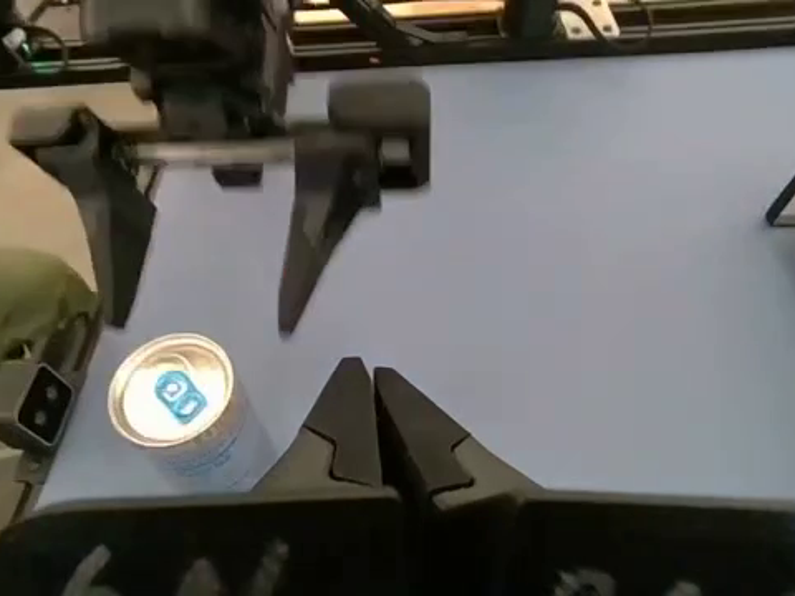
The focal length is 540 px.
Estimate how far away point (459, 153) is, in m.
0.49
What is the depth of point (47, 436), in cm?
34.4
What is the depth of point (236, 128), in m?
0.23
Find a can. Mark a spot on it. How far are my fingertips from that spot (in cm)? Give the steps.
Where the fingertips would meet: pixel (375, 392), depth: about 10.9 cm
Can: pixel (181, 413), depth: about 21.5 cm
Ahead = object depth - fingertip depth = 21.5 - 10.9 = 10.6 cm
Right of the fingertips: about -6.7 cm
Down from the fingertips: about 2.6 cm
Straight-line distance = sqrt(ahead^2 + right^2 + down^2) = sqrt(10.6^2 + (-6.7)^2 + 2.6^2) = 12.8 cm
